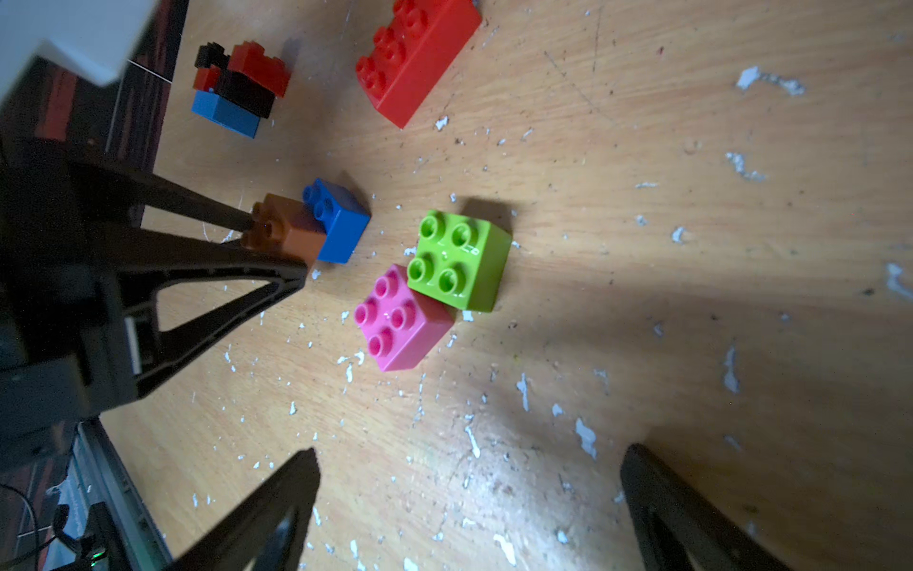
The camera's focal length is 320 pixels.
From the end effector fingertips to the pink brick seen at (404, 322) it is 0.051 m.
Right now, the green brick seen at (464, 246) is 0.065 m from the gripper tips.
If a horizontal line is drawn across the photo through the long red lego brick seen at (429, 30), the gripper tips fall below it.
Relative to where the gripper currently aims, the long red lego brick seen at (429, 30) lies 0.016 m to the left and 0.119 m up.
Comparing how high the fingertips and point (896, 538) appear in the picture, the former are higher.
